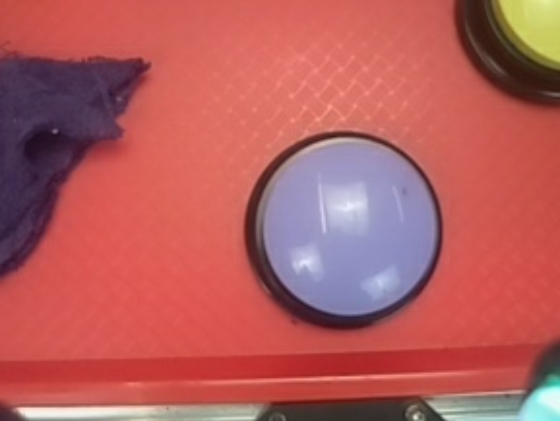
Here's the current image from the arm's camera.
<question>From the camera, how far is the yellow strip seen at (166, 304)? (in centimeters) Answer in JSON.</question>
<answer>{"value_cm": null}</answer>
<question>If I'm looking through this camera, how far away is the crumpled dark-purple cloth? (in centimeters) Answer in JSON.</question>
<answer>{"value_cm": 29.0}</answer>
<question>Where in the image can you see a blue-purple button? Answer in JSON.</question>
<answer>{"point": [345, 227]}</answer>
